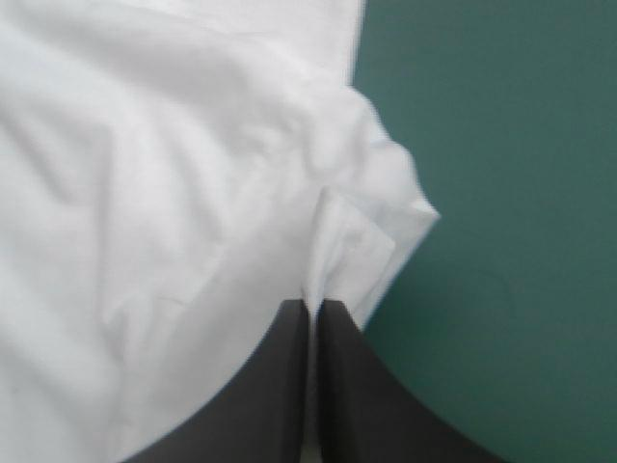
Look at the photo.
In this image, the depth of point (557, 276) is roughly 189 millimeters.
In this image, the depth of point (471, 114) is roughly 191 millimeters.
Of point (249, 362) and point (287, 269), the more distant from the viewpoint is point (287, 269).
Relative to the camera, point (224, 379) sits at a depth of 186 millimeters.
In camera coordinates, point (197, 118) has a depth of 198 millimeters.
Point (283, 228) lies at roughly 191 millimeters from the camera.
